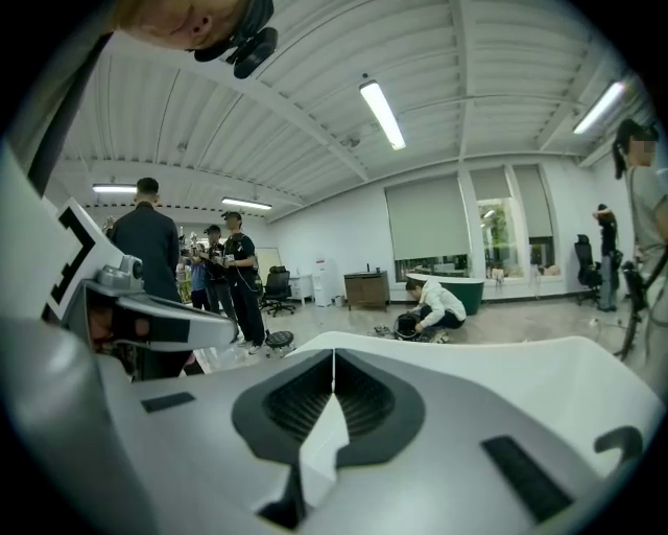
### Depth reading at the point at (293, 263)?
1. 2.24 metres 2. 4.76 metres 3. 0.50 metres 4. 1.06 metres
2

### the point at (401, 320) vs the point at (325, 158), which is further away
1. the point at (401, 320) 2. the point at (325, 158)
2

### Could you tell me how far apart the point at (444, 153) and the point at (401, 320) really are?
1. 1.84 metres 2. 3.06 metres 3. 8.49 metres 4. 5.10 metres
2

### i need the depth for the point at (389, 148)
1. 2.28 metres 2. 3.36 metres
1

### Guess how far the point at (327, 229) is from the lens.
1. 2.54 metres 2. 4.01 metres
2

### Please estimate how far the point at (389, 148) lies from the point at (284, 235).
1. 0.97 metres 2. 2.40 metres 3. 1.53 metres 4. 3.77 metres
4

